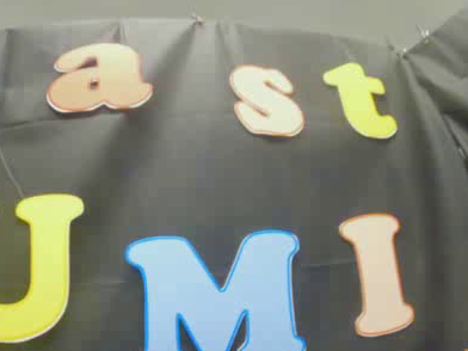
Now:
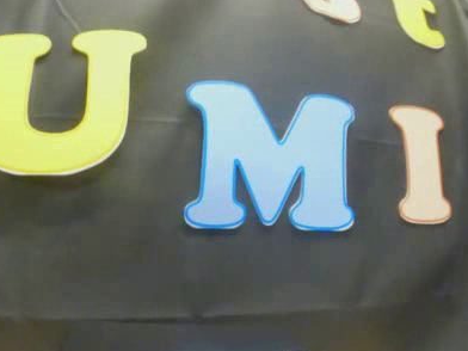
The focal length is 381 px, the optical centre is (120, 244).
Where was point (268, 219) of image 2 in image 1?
out of view
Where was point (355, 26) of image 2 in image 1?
[297, 138]
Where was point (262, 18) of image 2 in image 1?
[199, 153]
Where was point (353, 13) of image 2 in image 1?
[295, 123]
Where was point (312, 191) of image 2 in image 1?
[257, 332]
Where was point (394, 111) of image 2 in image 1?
[344, 226]
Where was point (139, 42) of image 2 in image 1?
[76, 206]
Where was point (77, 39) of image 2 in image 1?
[19, 207]
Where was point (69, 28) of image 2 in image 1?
[14, 192]
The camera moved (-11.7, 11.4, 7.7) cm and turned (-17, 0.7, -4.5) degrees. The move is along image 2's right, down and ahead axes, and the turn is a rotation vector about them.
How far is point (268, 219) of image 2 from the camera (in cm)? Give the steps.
Match in image 1: out of view, so can't triangulate
Depth ~ 69.8 cm
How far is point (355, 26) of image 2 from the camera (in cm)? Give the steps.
Match in image 1: (297, 138)
Lens distortion: too large to triangulate
Depth ~ 64.4 cm
